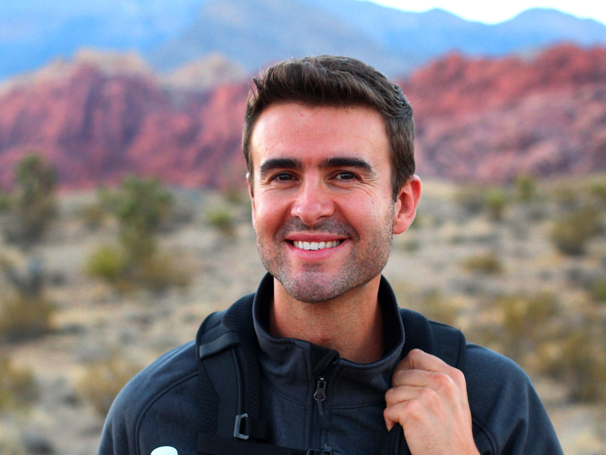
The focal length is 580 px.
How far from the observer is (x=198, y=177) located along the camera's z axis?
158ft

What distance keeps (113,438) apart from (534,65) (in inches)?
2060

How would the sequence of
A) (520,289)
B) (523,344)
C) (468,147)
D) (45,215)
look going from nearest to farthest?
1. (523,344)
2. (520,289)
3. (45,215)
4. (468,147)

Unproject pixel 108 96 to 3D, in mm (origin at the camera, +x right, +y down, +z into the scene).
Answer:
(-17780, -11989, 55247)

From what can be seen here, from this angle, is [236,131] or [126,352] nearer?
[126,352]

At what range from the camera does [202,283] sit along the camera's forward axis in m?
13.3

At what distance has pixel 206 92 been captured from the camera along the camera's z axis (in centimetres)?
5862

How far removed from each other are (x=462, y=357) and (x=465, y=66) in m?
54.1

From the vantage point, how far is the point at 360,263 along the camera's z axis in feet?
5.37

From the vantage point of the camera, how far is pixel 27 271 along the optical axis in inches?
551

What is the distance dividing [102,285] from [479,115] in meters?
39.3

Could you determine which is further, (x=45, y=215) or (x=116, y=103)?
(x=116, y=103)

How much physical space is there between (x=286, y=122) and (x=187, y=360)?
2.40 ft

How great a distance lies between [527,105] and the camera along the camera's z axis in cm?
4413

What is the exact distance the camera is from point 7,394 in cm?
713

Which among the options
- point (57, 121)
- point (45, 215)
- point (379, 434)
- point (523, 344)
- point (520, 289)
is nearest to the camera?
point (379, 434)

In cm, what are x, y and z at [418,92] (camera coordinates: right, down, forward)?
(1025, -1196, 5110)

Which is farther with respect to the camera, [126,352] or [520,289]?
[520,289]

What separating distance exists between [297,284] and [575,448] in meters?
4.91

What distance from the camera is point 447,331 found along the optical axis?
1.83m

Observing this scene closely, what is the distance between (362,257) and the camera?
1639mm

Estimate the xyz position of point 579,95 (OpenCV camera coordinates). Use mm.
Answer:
(21261, -10145, 43211)

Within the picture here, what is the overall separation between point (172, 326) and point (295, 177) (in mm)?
9072
